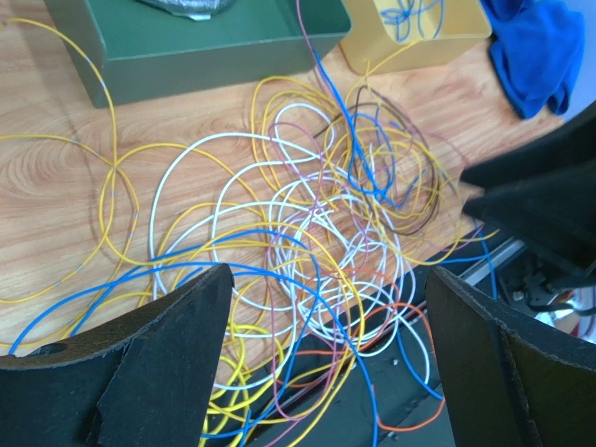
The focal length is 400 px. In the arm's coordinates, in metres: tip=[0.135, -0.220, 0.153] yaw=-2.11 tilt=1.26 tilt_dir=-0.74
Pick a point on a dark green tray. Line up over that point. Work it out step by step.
Dark green tray: at (163, 54)
Where the gripper would land: (209, 314)
Offset right in the picture ≈ -0.061 m
Offset up in the picture ≈ 0.138 m
Picture right, in the arm's axes = (cos(yaw), sin(yaw)) = (cos(-2.11), sin(-2.11)) = (-0.513, -0.858)
Picture up, in the arm's axes = (-sin(yaw), cos(yaw)) = (0.858, -0.513)
Move = offset right * picture right + offset up * picture up = -0.061 * (-0.513, -0.858) + 0.138 * (0.858, -0.513) = (0.150, -0.018) m
Target = tip + move = (0.135, -0.220) + (0.150, -0.018) = (0.285, -0.238) m
Distance to move = sqrt(0.150^2 + (-0.018)^2) = 0.151 m
Lined up already (within 0.02 m)? 0.151 >= 0.02, so no
